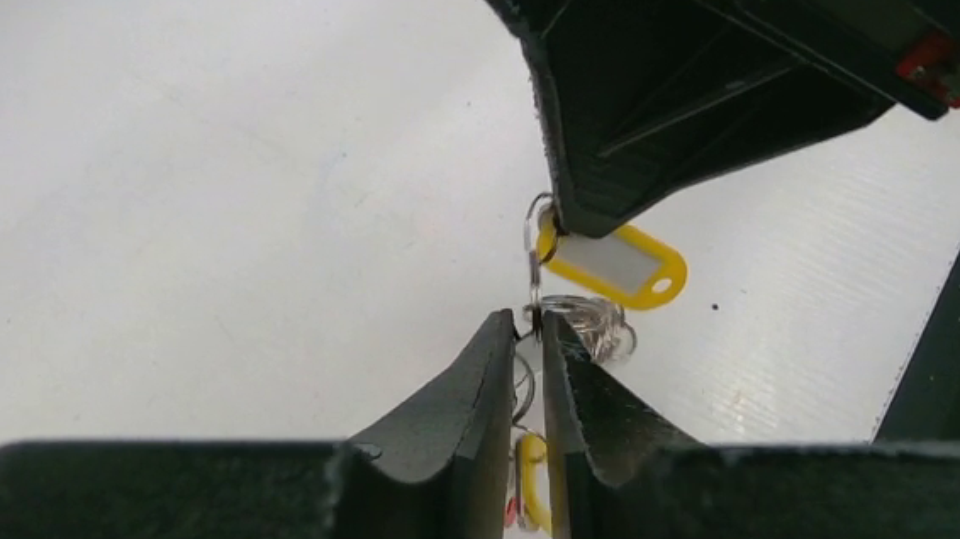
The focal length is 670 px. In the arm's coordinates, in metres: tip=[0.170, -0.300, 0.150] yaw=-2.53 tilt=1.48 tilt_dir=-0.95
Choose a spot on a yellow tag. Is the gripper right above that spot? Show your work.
Yellow tag: at (628, 268)
Spot straight below the gripper: (524, 326)
Gap right in the image ~ 0.024 m
Gap up in the image ~ 0.029 m
Image right, in the arm's axes = (cos(yaw), sin(yaw)) = (cos(-2.53), sin(-2.53)) = (-0.819, -0.574)
Image up, in the arm's axes = (-sin(yaw), cos(yaw)) = (0.574, -0.819)
Move = gap right * image right + gap up * image up = 0.024 * (-0.819, -0.574) + 0.029 * (0.574, -0.819) = (-0.003, -0.038) m
Target = tip + move = (0.170, -0.300) + (-0.003, -0.038) = (0.167, -0.338) m
Distance to move = sqrt((-0.003)**2 + (-0.038)**2) = 0.038 m
Lined up (within 0.02 m)? 0.038 >= 0.02, so no
